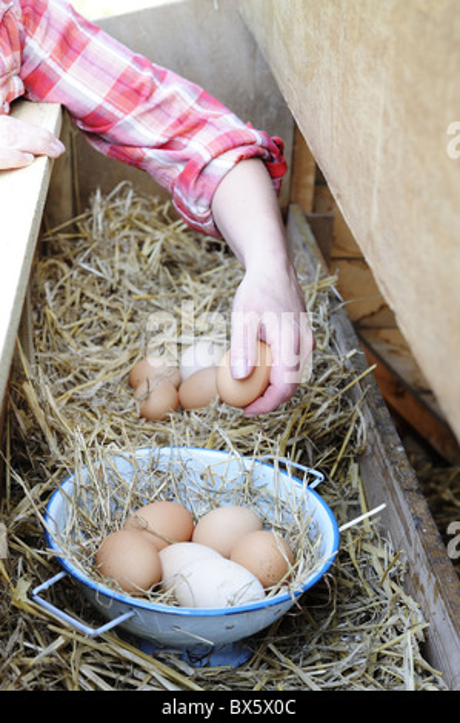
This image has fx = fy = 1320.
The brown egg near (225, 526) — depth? 109.5cm
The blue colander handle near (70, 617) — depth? 99.1cm
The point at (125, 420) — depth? 130.9cm
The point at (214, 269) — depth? 163.2cm
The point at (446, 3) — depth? 78.9cm
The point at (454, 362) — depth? 78.5cm
